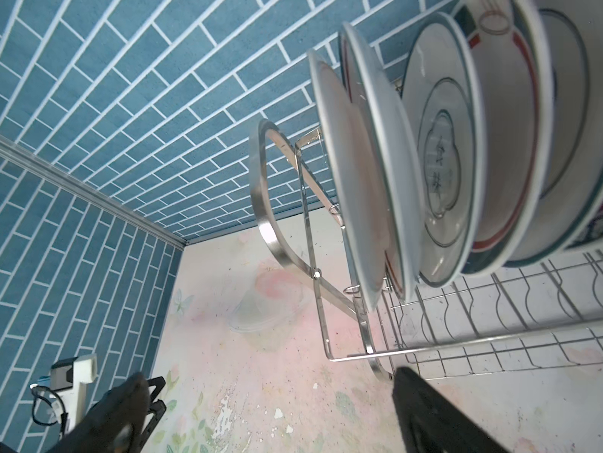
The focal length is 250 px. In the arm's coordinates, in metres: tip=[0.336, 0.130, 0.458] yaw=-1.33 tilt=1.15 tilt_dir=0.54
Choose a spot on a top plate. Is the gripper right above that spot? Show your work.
Top plate: at (441, 87)
Spot straight below the gripper: (421, 411)
Error right in the picture ≈ 0.108 m
Error up in the picture ≈ 0.163 m
Picture right, in the arm's axes = (cos(yaw), sin(yaw)) = (cos(-1.33), sin(-1.33)) = (0.238, -0.971)
Picture up, in the arm's axes = (-sin(yaw), cos(yaw)) = (0.971, 0.238)
Move = error right × picture right + error up × picture up = 0.108 × (0.238, -0.971) + 0.163 × (0.971, 0.238) = (0.184, -0.066) m
Target = tip + move = (0.336, 0.130) + (0.184, -0.066) = (0.520, 0.064) m
Length of the move = √(0.184² + (-0.066)²) = 0.195 m
Lined up (within 0.02 m)? 0.195 ≥ 0.02, so no
